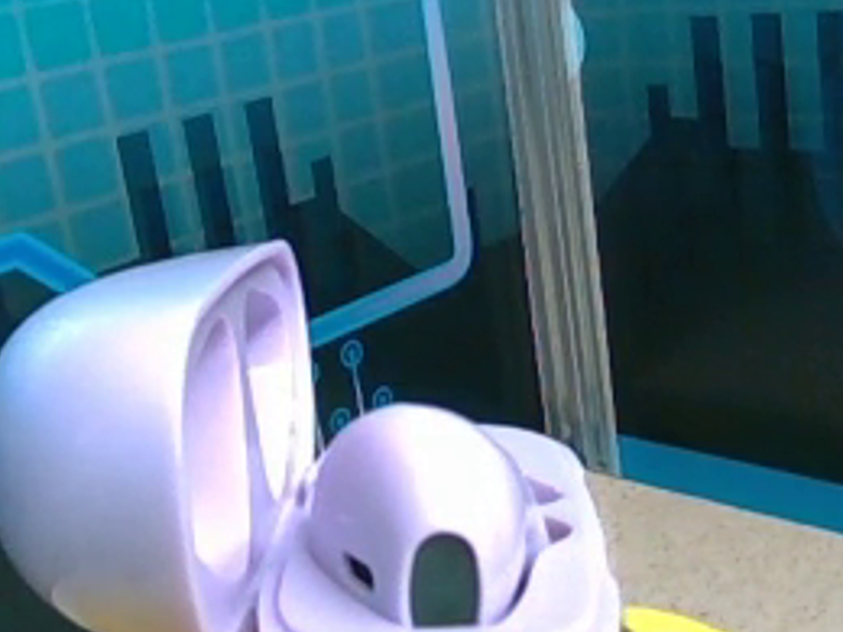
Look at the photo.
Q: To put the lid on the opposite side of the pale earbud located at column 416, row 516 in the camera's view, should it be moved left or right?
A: Right.
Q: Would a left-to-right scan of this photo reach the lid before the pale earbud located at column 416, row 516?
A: Yes.
